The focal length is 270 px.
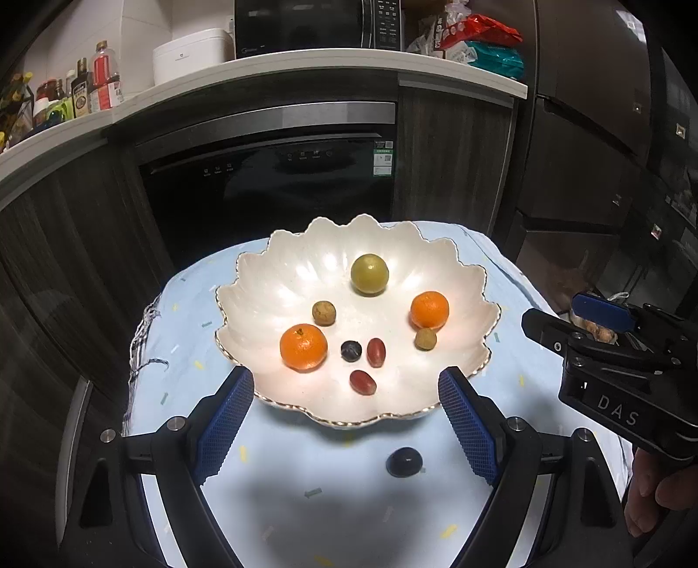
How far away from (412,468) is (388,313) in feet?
0.584

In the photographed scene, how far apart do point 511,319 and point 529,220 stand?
45.3cm

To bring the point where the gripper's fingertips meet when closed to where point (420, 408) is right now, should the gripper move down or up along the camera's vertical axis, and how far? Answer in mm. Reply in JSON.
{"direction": "down", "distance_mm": 40}

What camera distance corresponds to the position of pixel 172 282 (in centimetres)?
36.4

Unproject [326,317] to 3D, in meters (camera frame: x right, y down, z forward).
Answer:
(-0.020, 0.022, 0.287)

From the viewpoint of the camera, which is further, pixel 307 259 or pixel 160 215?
pixel 160 215

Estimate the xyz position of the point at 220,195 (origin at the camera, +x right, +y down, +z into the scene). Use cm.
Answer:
(-27.9, -22.6, 52.3)

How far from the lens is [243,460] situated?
0.189 metres

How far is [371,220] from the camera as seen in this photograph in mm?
357

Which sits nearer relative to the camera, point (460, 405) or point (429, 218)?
point (460, 405)

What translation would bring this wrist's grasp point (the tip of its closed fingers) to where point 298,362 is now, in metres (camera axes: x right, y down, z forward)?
(-0.044, 0.026, 0.110)

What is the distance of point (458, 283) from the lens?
294mm

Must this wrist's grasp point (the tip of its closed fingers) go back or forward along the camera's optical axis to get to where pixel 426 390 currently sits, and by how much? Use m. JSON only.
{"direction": "forward", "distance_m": 0.086}

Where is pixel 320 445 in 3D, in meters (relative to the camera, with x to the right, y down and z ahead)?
(-0.021, 0.127, 0.205)

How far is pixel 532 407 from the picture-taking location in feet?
0.686

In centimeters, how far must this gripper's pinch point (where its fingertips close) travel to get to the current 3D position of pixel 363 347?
14.7

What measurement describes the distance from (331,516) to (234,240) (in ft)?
1.989

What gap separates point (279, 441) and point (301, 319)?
0.143m

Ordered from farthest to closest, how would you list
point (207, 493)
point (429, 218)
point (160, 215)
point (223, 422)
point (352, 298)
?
point (429, 218) > point (160, 215) > point (352, 298) > point (207, 493) > point (223, 422)

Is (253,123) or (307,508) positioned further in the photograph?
(253,123)

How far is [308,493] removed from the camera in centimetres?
17.2

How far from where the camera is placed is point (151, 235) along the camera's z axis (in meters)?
0.531

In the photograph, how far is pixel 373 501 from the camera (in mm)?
166

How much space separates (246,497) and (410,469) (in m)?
0.136

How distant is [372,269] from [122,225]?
561 millimetres

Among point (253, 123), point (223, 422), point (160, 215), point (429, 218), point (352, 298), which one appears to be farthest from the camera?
point (429, 218)

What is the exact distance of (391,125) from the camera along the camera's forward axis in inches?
18.77
